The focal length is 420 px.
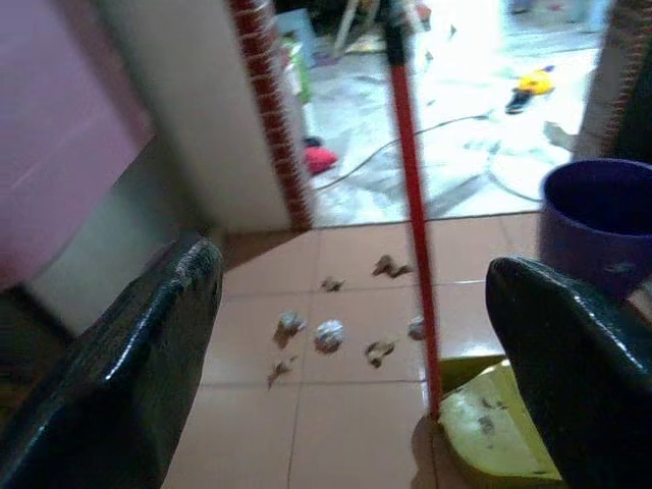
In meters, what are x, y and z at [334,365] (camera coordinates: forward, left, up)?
(0.979, -0.012, -0.287)

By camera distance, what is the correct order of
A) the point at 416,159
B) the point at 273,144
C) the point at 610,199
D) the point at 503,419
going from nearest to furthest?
1. the point at 416,159
2. the point at 503,419
3. the point at 610,199
4. the point at 273,144

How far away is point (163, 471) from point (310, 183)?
1326mm

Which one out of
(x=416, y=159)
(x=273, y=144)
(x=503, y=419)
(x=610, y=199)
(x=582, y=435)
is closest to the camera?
(x=582, y=435)

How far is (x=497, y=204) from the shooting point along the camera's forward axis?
128.0 cm

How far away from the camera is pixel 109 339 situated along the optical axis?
0.202ft

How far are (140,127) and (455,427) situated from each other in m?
0.979

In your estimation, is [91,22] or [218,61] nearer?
[91,22]

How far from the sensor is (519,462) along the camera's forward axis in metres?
0.778

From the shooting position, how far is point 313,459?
33.24 inches

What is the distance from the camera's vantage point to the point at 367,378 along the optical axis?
3.095ft

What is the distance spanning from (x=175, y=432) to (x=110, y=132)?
0.977 m

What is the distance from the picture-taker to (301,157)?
1.278m

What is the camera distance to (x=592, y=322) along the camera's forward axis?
0.067m

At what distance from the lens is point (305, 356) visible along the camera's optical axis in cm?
101.0

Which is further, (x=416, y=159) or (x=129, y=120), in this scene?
(x=129, y=120)

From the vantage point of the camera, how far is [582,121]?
1226mm

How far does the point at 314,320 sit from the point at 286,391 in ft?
0.654

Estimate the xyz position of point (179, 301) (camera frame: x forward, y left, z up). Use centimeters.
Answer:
(7.3, 2.6, -1.0)

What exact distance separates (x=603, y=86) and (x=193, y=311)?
134.7cm

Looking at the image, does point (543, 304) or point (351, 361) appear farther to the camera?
point (351, 361)

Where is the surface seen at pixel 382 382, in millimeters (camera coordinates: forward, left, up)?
(932, -119, -313)

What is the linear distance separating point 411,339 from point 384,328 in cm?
7.1
